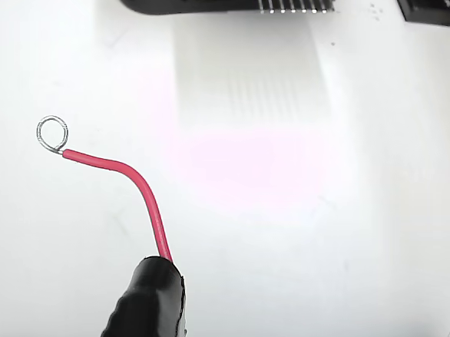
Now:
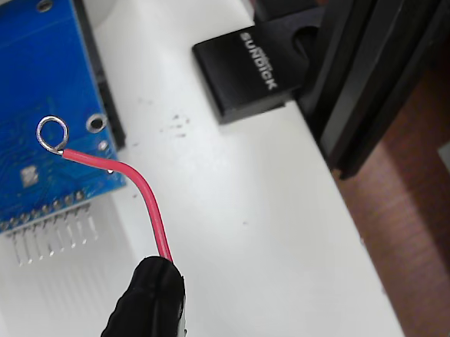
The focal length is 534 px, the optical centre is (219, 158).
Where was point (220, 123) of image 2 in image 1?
[405, 20]
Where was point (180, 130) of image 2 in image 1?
[375, 15]
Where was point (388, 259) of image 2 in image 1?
out of view
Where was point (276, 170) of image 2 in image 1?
[444, 63]
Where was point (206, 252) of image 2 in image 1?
[386, 99]
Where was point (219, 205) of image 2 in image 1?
[400, 70]
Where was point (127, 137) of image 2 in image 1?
[332, 6]
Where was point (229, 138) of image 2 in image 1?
[412, 32]
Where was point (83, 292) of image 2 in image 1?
[272, 99]
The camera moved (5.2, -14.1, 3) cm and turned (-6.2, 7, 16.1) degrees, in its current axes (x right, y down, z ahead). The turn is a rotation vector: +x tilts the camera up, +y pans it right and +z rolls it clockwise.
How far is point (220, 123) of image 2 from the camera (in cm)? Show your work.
In image 1: (405, 20)
Lens distortion: too large to triangulate
Depth ≈ 30.6 cm
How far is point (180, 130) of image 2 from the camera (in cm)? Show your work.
In image 1: (375, 15)
Lens distortion: too large to triangulate
Depth ≈ 30.7 cm
